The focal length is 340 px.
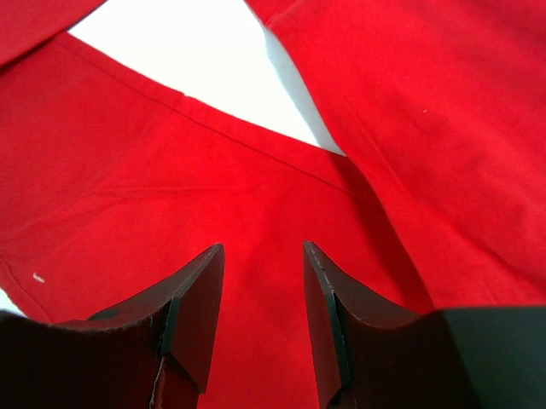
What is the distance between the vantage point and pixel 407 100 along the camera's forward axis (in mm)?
246

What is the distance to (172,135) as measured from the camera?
0.919 ft

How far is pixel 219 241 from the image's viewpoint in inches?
9.70

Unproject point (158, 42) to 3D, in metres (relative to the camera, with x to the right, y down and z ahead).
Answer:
(-0.110, -0.156, 0.316)

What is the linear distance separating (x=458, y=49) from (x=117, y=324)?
293 millimetres

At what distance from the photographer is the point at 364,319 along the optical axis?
0.215ft

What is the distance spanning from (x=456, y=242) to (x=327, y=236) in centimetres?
8.2

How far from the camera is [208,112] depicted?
282 mm

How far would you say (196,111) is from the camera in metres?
0.284

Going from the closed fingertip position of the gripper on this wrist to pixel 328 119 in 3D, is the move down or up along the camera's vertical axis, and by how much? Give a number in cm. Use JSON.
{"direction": "up", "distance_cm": 8.4}

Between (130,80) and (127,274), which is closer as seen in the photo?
(127,274)

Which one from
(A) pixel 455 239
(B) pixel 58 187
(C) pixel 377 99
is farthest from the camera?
(B) pixel 58 187

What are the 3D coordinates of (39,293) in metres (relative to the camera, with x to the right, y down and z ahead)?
(-0.180, 0.066, 0.255)

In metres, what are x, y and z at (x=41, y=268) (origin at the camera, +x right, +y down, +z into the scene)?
(-0.182, 0.048, 0.261)

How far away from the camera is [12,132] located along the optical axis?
0.308m

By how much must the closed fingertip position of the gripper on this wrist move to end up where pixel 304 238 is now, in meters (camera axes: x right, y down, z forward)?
(0.026, 0.003, 0.088)

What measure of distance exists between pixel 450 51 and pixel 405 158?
99mm

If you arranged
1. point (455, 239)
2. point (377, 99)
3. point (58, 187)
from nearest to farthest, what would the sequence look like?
point (455, 239), point (377, 99), point (58, 187)

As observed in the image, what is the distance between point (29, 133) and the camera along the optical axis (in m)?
0.305

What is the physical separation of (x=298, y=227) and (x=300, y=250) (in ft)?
0.055

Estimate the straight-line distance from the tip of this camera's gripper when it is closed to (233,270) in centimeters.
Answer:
9.6

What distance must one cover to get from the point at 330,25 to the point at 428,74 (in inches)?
3.41

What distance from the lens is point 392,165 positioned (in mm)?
231

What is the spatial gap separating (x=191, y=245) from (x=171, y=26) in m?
0.216

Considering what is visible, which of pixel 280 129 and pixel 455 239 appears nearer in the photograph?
pixel 455 239

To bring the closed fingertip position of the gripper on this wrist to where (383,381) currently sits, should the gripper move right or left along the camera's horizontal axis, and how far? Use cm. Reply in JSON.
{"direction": "right", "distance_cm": 2.1}
